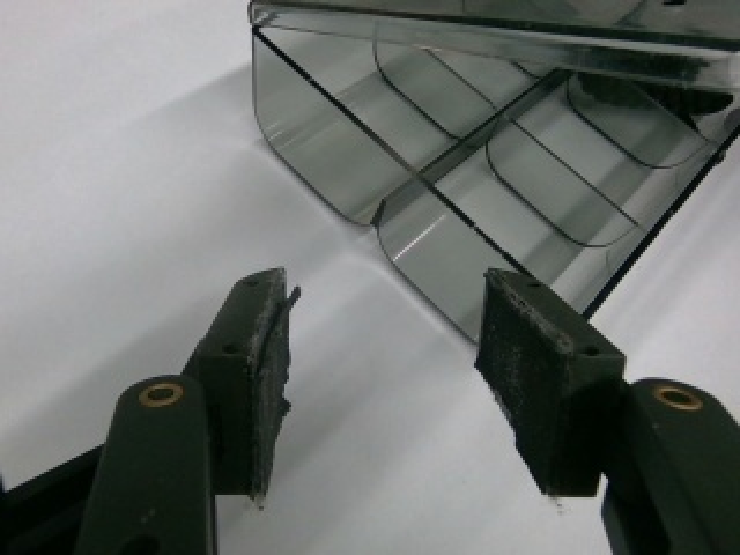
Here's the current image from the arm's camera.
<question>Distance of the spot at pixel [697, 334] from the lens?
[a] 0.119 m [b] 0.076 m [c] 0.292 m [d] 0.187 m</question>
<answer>[d]</answer>
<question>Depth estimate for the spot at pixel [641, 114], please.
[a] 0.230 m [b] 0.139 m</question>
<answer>[a]</answer>
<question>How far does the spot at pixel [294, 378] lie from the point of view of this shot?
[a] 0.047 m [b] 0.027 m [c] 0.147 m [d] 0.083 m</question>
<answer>[c]</answer>
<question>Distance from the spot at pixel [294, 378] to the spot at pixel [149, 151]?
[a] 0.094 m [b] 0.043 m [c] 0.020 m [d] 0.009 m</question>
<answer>[a]</answer>
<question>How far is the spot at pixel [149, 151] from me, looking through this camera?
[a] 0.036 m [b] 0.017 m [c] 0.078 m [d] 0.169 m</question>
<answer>[d]</answer>
